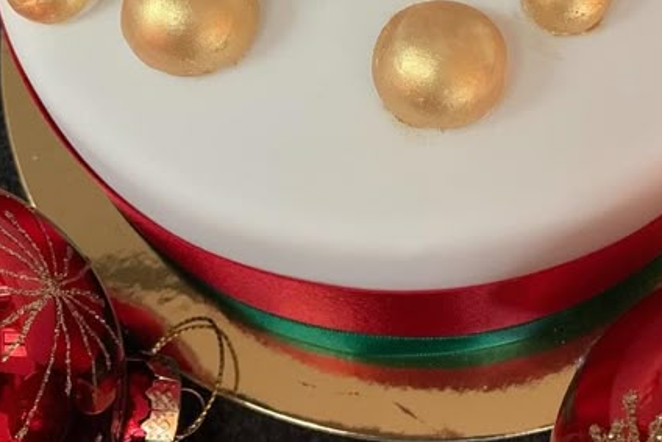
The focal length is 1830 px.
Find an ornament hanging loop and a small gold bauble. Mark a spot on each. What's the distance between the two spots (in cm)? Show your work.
Ornament hanging loop: at (163, 409), depth: about 45.5 cm
Small gold bauble: at (189, 13), depth: about 39.5 cm
Gap across the image: about 9.8 cm
Depth gap = 45.5 - 39.5 = 6.0 cm
Straight-line distance = sqrt(gap across the image^2 + depth gap^2) = sqrt(9.8^2 + 6.0^2) = 11.5 cm
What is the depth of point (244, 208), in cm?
39.4
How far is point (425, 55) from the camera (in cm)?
38.7
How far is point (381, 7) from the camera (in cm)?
40.7
